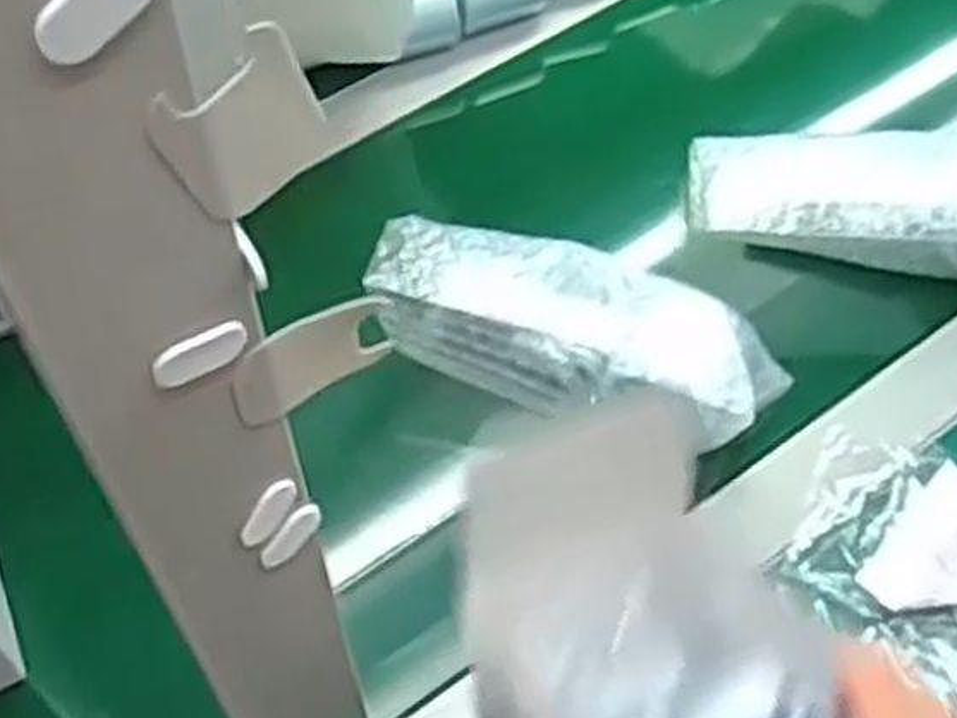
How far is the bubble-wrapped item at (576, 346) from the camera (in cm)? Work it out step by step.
Opposite edges: (374, 248), (778, 400)
Physical span ≈ 21.8 cm
Span in the image = sqrt((778 - 374)^2 + (400 - 248)^2) = 432 px
Focal length ≈ 1220 px
Depth = focal length * physical span / span in the image = 1220 * 21.8 / 432 = 61.6 cm
